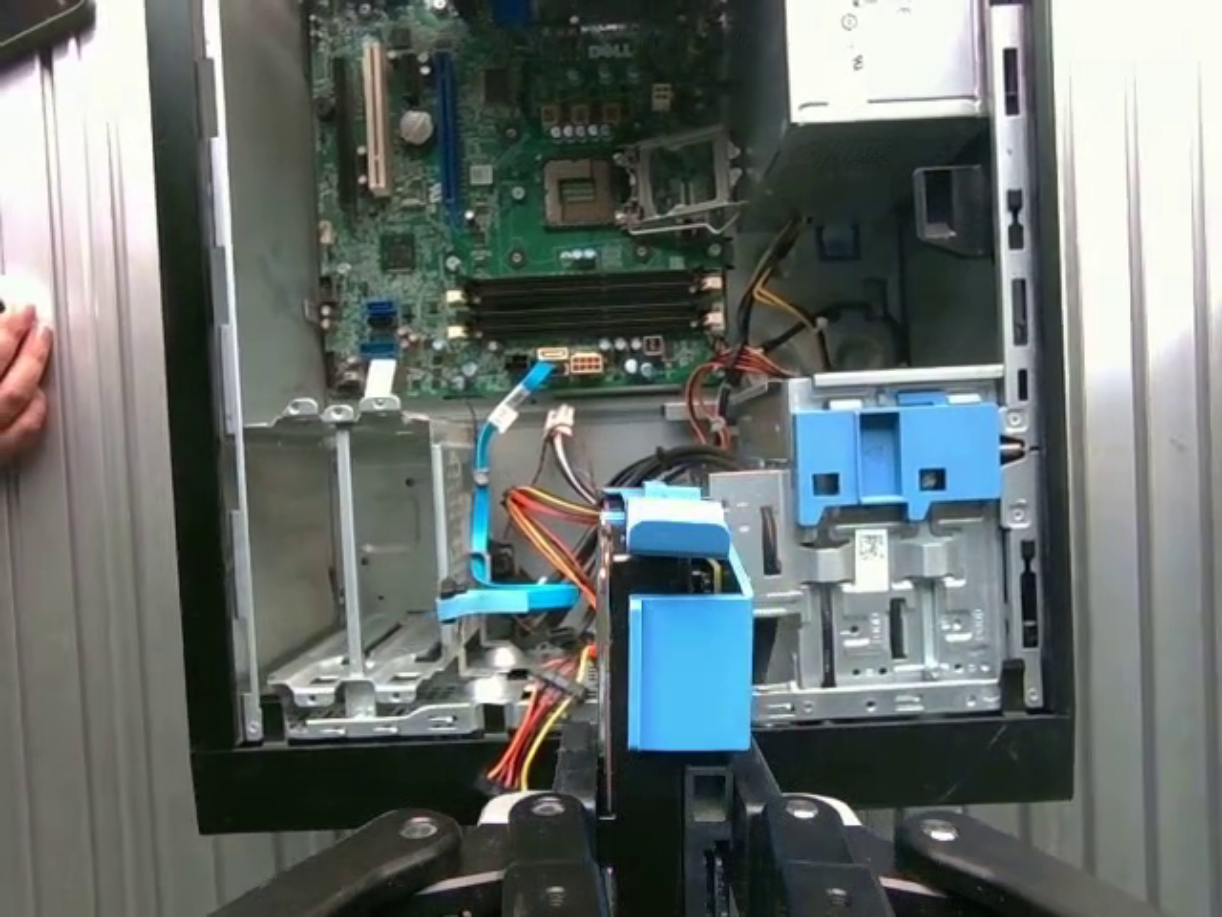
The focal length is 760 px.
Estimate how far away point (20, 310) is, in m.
0.457
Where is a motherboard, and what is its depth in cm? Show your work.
Pixel: (527, 176)
Endpoints: (319, 198), (730, 198)
Size in the image = 730 - 319 = 411 px
Physical size: about 24.5 cm
Depth = focal length * physical size / size in the image = 760 * 24.5 / 411 = 45.3 cm
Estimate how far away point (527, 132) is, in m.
0.451
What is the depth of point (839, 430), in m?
0.300
